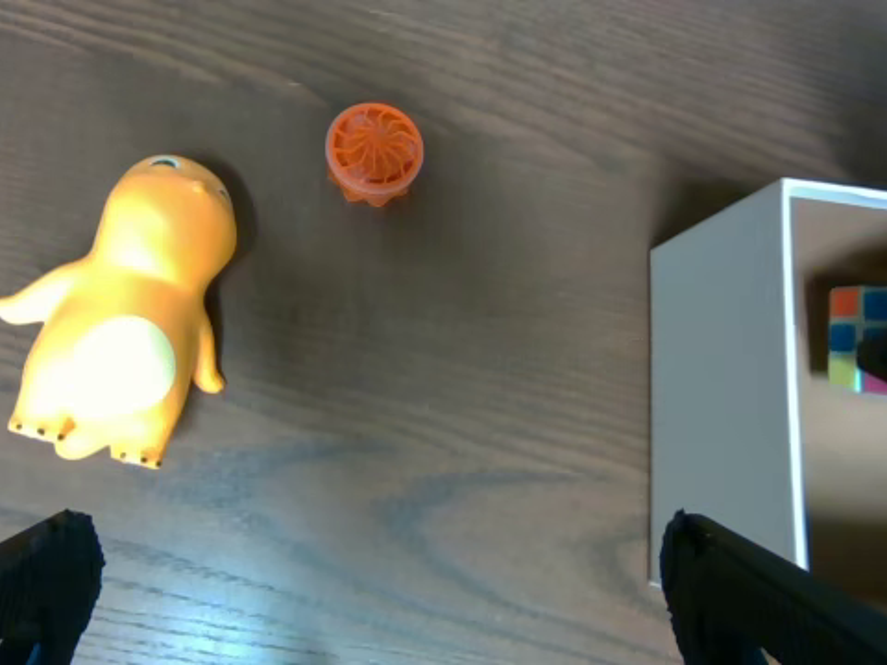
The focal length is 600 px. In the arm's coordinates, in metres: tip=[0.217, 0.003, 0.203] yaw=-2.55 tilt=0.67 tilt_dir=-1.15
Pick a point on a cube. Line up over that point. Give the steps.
Cube: at (873, 326)
Going straight down, the gripper lands at: (314, 486)
Offset right in the picture ≈ 0.285 m
Offset up in the picture ≈ 0.084 m
Picture right, in the arm's axes = (cos(yaw), sin(yaw)) = (cos(-2.55), sin(-2.55)) = (-0.830, -0.558)
Picture up, in the arm's axes = (-sin(yaw), cos(yaw)) = (0.558, -0.830)
Move = offset right · picture right + offset up · picture up = 0.285 · (-0.830, -0.558) + 0.084 · (0.558, -0.830) = (-0.190, -0.229) m
New position = tip + move = (0.217, 0.003) + (-0.190, -0.229) = (0.027, -0.226) m
Distance to move = √((-0.190)² + (-0.229)²) = 0.298 m
Already lined up (within 0.02 m)? 0.298 ≥ 0.02, so no
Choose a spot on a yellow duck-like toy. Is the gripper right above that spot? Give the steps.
Yellow duck-like toy: at (130, 314)
Going straight down, the gripper lands at: (314, 486)
Offset right in the picture ≈ -0.079 m
Offset up in the picture ≈ 0.070 m
Picture right, in the arm's axes = (cos(yaw), sin(yaw)) = (cos(-2.55), sin(-2.55)) = (-0.830, -0.558)
Picture up, in the arm's axes = (-sin(yaw), cos(yaw)) = (0.558, -0.830)
Move = offset right · picture right + offset up · picture up = -0.079 · (-0.830, -0.558) + 0.070 · (0.558, -0.830) = (0.105, -0.014) m
New position = tip + move = (0.217, 0.003) + (0.105, -0.014) = (0.322, -0.011) m
Distance to move = √(0.105² + (-0.014)²) = 0.106 m
Lined up (within 0.02 m)? 0.106 ≥ 0.02, so no
